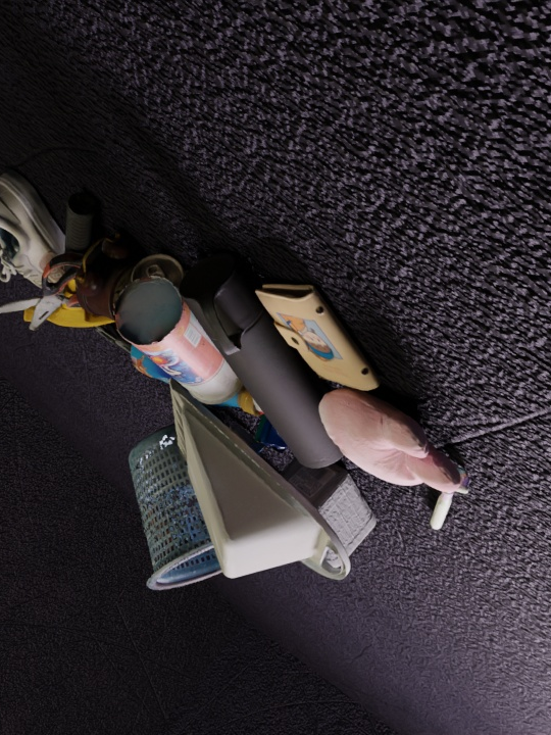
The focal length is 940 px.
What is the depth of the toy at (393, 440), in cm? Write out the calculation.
Edge pixels: (321, 398), (468, 490)
Actual size parallel to the image plane ≈ 15.7 cm
Size in pixels = sqrt((468 - 321)^2 + (490 - 398)^2) = 173 px
Depth = focal length * actual size / size in pixels = 940 * 15.7 / 173 = 85.3 cm
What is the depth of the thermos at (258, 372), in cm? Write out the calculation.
Edge pixels: (197, 262), (338, 461)
Actual size parallel to the image plane ≈ 23.2 cm
Size in pixels = sqrt((338 - 197)^2 + (461 - 262)^2) = 244 px
Depth = focal length * actual size / size in pixels = 940 * 23.2 / 244 = 89.4 cm
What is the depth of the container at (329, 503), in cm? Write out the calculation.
Edge pixels: (294, 459), (361, 543)
Actual size parallel to the image plane ≈ 13.3 cm
Size in pixels = sqrt((361 - 294)^2 + (543 - 459)^2) = 107 px
Depth = focal length * actual size / size in pixels = 940 * 13.3 / 107 = 116.8 cm
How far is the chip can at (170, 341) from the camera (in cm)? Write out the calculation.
Edge pixels: (131, 282), (214, 404)
Actual size parallel to the image plane ≈ 15.0 cm
Size in pixels = sqrt((214 - 131)^2 + (404 - 282)^2) = 148 px
Depth = focal length * actual size / size in pixels = 940 * 15.0 / 148 = 95.3 cm
